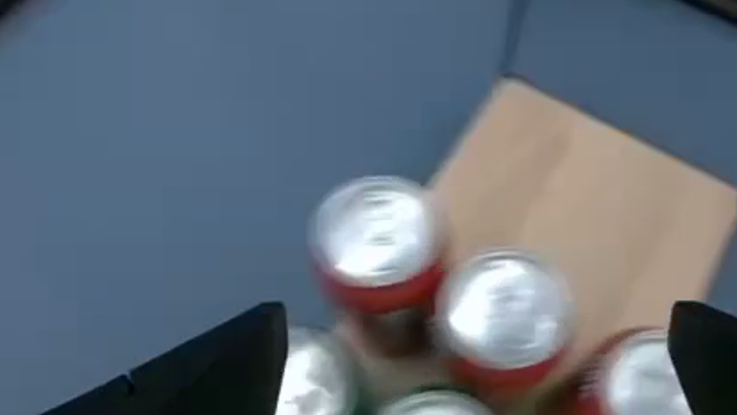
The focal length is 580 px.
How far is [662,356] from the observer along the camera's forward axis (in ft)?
0.787

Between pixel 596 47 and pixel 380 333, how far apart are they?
364 mm

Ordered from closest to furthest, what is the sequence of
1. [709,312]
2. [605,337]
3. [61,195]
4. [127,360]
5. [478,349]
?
1. [709,312]
2. [478,349]
3. [605,337]
4. [127,360]
5. [61,195]

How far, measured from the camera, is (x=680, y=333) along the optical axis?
0.097 meters

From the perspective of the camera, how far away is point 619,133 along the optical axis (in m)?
0.425

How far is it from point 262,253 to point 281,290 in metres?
0.034

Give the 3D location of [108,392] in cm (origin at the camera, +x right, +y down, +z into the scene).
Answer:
(-3.1, 2.3, 7.3)

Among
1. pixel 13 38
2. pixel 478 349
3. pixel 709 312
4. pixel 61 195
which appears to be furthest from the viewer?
pixel 13 38

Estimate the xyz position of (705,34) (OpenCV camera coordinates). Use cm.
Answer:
(31.5, -16.2, 51.5)

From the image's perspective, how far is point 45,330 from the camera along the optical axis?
1.412 ft

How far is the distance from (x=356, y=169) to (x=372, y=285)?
0.226 m

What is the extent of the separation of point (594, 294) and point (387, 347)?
0.149m

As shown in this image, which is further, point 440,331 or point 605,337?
point 605,337

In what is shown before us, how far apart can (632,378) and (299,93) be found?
0.365 metres

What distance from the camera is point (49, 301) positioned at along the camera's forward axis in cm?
44.0

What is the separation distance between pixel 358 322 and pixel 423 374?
0.070 m

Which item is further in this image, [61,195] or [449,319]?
[61,195]

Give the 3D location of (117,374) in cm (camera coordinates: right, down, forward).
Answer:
(-17.3, 11.6, 41.4)

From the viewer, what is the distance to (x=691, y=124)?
1.558 ft

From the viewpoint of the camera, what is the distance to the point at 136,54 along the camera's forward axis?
21.06 inches

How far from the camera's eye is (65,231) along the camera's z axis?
18.25 inches

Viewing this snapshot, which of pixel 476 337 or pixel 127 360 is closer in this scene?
pixel 476 337

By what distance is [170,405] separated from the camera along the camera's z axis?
0.227 feet
